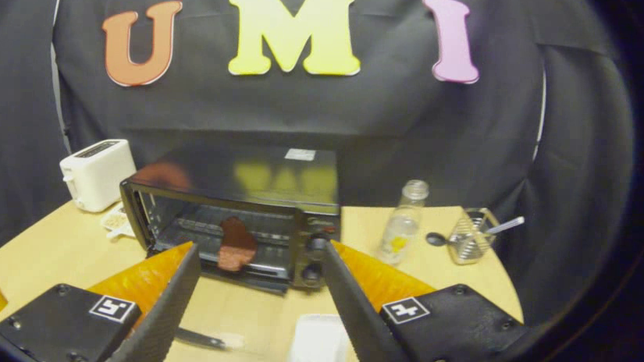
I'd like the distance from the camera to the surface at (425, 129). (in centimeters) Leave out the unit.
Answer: 66.6
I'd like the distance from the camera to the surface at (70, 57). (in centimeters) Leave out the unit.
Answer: 44.8
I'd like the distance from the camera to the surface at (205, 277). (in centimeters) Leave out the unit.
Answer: 38.3
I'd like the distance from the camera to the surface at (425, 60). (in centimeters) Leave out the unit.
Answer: 58.3
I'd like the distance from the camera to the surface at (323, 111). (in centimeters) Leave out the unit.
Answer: 64.8
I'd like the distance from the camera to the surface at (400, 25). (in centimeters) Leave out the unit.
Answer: 54.5
